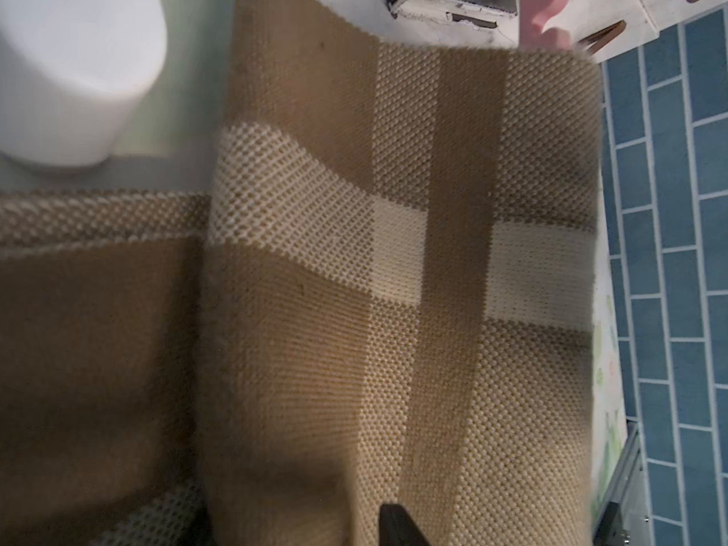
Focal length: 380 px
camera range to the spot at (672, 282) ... 0.65 meters.
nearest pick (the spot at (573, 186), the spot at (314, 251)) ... The spot at (314, 251).
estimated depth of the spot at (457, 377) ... 0.12 meters.
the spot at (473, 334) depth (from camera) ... 0.13 meters.
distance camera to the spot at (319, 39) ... 0.11 meters.
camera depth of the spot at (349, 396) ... 0.11 meters.
